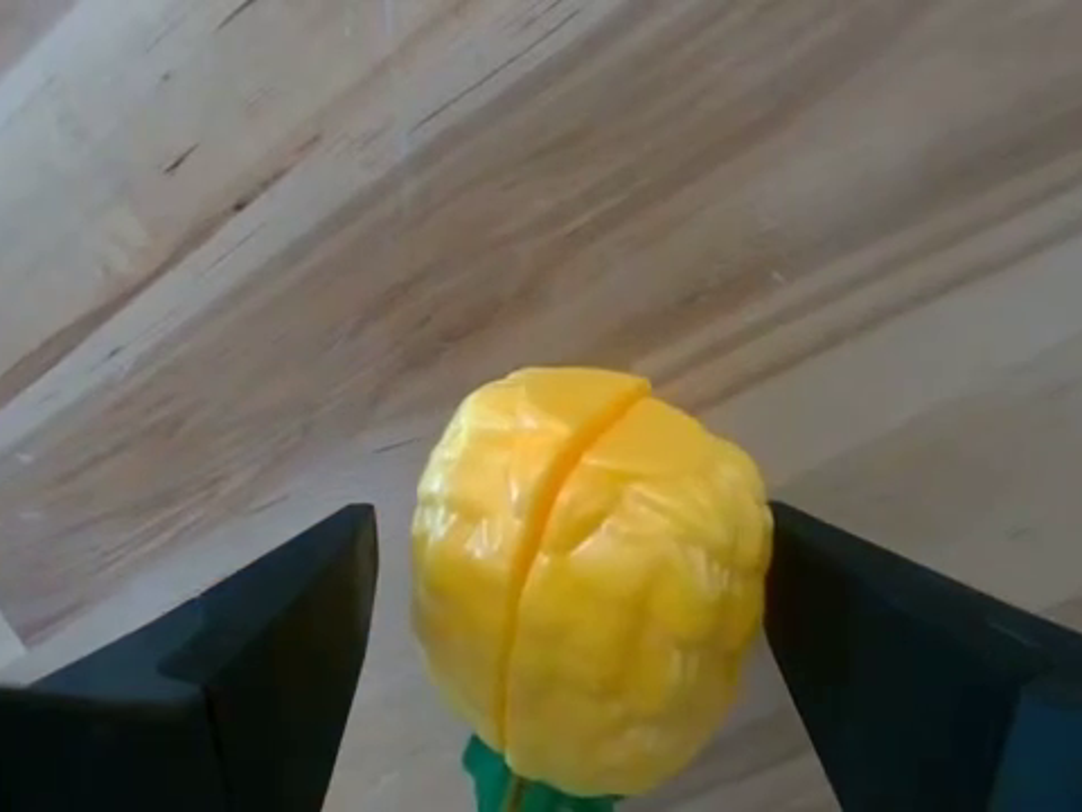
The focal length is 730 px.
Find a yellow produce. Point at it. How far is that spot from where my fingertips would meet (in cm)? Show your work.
Where the fingertips would meet: at (569, 534), depth: about 10.9 cm
Yellow produce: at (591, 574), depth: about 7.9 cm
Forward = object depth - fingertip depth = 7.9 - 10.9 = -3.0 cm
Right of the fingertips: about 0.0 cm
Down from the fingertips: about -0.1 cm
Distance = sqrt(forward^2 + right^2 + down^2) = sqrt((-3.0)^2 + 0.0^2 + (-0.1)^2) = 3.0 cm
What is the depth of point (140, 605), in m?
0.146
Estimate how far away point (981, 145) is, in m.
0.105
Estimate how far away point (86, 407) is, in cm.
14.1
